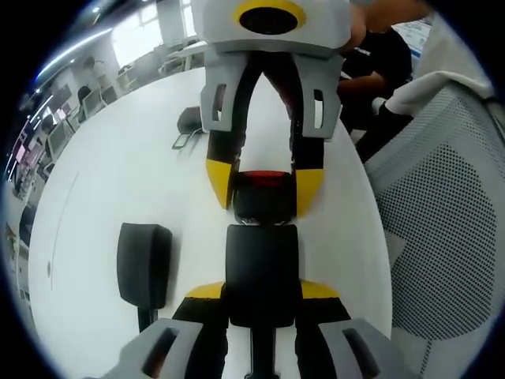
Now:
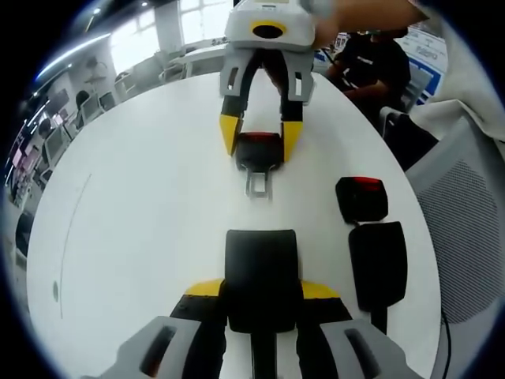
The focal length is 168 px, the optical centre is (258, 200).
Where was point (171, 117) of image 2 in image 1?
[140, 115]
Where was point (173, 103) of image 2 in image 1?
[147, 101]
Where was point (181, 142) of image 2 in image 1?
[137, 138]
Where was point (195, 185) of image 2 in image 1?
[134, 176]
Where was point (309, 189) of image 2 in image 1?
hidden
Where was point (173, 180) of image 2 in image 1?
[123, 172]
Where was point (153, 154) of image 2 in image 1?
[117, 150]
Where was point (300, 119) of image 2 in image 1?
moved
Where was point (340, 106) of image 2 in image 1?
hidden
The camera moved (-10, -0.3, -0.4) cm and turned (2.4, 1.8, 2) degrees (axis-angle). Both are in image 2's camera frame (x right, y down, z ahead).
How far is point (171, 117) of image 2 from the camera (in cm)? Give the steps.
Same point in image 1: (140, 115)
Lens distortion: too large to triangulate
Depth by eye: about 26.2 cm
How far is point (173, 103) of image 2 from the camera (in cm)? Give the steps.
Same point in image 1: (147, 101)
Lens distortion: too large to triangulate
Depth by eye: about 29.8 cm
